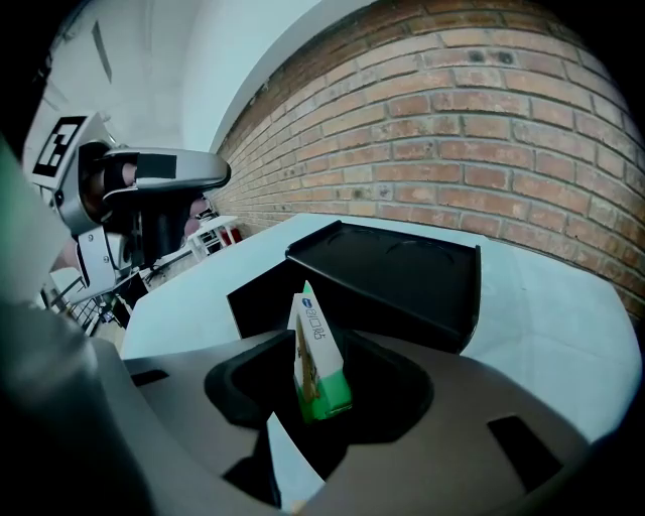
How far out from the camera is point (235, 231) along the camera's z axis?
1.812 meters

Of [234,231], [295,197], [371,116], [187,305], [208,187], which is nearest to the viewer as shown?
[208,187]

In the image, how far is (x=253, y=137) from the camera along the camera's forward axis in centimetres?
71.8

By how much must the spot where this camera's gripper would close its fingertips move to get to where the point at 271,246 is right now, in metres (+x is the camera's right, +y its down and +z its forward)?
(-0.148, -0.081, 0.351)

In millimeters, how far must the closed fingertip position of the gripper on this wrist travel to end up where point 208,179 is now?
141

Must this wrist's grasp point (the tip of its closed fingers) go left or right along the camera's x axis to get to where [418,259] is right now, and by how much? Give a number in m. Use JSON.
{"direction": "right", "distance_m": 0.122}

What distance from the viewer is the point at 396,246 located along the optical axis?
0.195m

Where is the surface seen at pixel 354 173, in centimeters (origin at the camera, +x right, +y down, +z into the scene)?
(10.7, -26.6, 45.8)

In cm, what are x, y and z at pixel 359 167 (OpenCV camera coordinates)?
(11.8, -27.6, 43.4)

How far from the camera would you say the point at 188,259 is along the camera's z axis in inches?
100.29

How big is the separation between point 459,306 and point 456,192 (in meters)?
0.343

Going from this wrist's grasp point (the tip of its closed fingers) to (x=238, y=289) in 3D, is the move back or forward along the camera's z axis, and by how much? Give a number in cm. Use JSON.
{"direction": "forward", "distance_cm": 8.5}

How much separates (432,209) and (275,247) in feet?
1.496

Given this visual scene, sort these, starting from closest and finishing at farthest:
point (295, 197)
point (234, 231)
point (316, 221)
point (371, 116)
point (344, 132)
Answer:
point (371, 116) < point (344, 132) < point (316, 221) < point (295, 197) < point (234, 231)

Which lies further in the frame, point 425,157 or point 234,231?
point 234,231

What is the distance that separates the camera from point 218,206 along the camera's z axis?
2.217 m

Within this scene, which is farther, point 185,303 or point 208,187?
point 185,303

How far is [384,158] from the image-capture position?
369 mm

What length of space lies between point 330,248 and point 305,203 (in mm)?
531

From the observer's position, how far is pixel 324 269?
0.183 m

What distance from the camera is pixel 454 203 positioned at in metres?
0.299

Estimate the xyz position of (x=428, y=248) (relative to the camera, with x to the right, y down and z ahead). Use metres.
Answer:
(0.139, -0.009, 0.174)

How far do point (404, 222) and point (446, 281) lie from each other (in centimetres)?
34.2

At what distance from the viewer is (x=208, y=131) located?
2.691 ft

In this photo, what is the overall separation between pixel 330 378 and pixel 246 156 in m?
1.196

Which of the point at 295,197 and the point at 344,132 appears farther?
the point at 295,197

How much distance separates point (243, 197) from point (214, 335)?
4.260 feet
